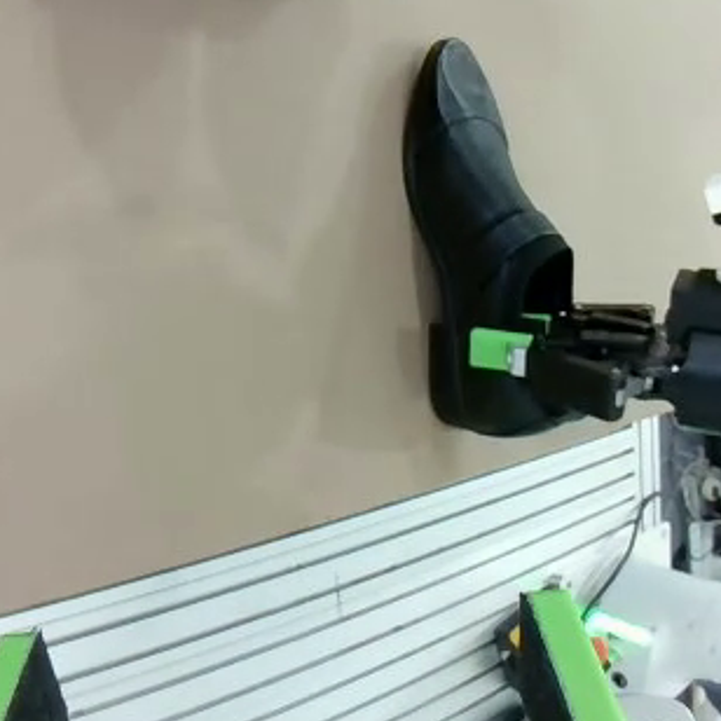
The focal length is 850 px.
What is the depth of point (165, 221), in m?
0.461
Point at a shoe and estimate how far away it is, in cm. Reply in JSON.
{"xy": [502, 263], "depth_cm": 51.3}
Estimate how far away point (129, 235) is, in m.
0.450
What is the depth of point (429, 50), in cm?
57.0
